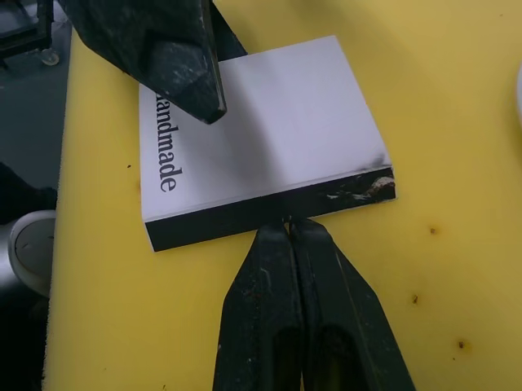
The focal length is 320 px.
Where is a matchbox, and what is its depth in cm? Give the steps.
Position in the image: (261, 163)
Opposite edges: (141, 166), (371, 115)
Span in pixels = √((371 - 141)² + (166 - 115)²) = 236 px
Actual span ≈ 8.4 cm
Distance = focal length · actual span / span in pixels = 320 · 8.4 / 236 = 11.4 cm
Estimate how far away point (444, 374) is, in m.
0.09
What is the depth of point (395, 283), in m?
0.10
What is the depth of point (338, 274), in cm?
6.8
